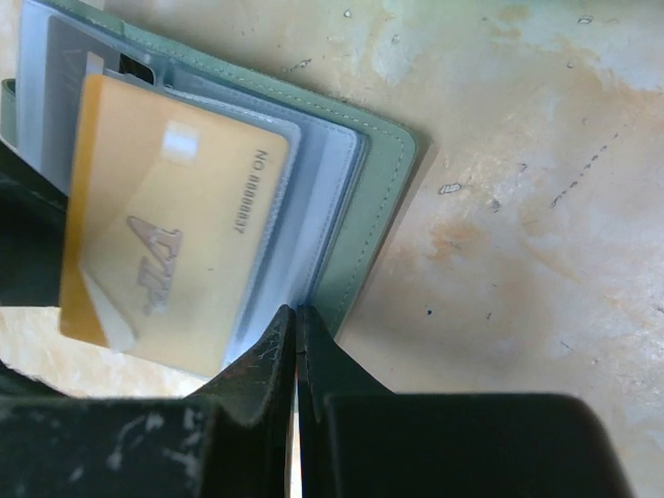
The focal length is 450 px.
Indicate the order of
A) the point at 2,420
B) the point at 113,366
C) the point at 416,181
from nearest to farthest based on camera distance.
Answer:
the point at 2,420 < the point at 416,181 < the point at 113,366

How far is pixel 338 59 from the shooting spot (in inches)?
5.31

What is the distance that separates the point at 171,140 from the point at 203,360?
0.235 ft

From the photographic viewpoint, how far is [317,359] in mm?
96

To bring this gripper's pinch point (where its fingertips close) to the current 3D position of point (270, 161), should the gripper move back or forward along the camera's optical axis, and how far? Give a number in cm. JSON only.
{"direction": "back", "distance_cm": 3.0}

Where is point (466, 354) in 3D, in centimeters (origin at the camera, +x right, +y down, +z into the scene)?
(3.9, 3.0, 13.1)

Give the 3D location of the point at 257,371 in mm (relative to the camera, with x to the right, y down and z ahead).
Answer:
(-15, 24, 88)

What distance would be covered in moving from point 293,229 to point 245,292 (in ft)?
0.079

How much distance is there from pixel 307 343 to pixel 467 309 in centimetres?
5.0

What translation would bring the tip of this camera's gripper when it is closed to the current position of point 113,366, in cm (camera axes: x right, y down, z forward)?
(-9.4, 3.5, 6.0)

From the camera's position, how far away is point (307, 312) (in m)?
0.132

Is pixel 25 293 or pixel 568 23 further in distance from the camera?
pixel 25 293

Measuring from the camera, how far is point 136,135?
114 mm

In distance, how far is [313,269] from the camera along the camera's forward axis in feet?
0.460

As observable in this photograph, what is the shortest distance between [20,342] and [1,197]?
0.164m

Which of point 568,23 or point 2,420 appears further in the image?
point 568,23

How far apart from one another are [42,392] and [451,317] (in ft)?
0.345

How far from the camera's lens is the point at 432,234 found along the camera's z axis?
0.428 feet

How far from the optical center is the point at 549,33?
110 mm

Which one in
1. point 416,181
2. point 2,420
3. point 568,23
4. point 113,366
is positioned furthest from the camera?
point 113,366

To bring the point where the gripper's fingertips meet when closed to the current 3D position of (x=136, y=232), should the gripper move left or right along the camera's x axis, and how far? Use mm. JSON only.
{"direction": "left", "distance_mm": 45}

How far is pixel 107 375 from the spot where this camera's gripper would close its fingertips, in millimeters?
123

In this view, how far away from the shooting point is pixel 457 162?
0.408ft

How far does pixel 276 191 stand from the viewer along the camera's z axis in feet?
0.403

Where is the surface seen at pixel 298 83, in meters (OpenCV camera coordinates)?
(-0.011, -0.052, 0.142)

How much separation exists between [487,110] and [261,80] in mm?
69

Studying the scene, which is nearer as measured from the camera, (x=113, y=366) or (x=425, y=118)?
(x=425, y=118)
